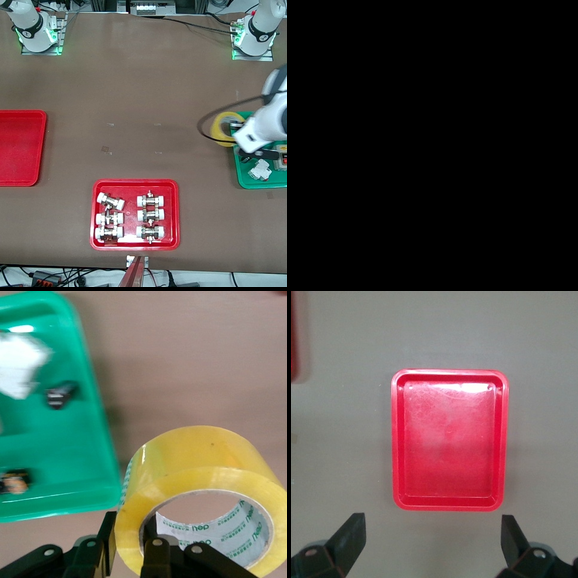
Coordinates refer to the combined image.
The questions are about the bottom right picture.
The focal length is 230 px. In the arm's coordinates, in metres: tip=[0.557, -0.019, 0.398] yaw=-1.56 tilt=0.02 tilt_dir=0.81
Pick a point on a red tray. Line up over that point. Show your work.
Red tray: at (449, 441)
Spot straight below the gripper: (447, 442)
Error right in the picture ≈ 0.006 m
Error up in the picture ≈ 0.003 m
Picture right, in the arm's axes = (cos(yaw), sin(yaw)) = (cos(-1.56), sin(-1.56)) = (0.011, -1.000)
Picture up, in the arm's axes = (-sin(yaw), cos(yaw)) = (1.000, 0.011)
Move = error right × picture right + error up × picture up = 0.006 × (0.011, -1.000) + 0.003 × (1.000, 0.011) = (0.003, -0.006) m
New position = tip + move = (0.557, -0.019) + (0.003, -0.006) = (0.560, -0.025) m
Length of the move = √(0.003² + (-0.006)²) = 0.007 m
Lined up to begin with (within 0.02 m)? 0.007 < 0.02, so yes
